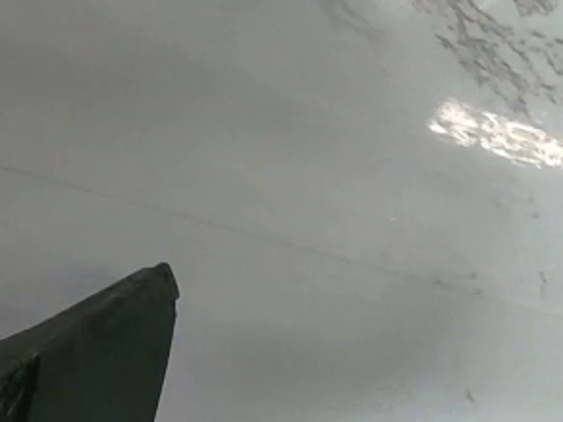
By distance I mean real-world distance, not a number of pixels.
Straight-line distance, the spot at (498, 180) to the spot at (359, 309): 1.9 inches.
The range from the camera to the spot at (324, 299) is 7.4 inches.
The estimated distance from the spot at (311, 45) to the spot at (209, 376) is 3.3 inches.
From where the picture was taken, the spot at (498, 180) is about 7.5 inches away.
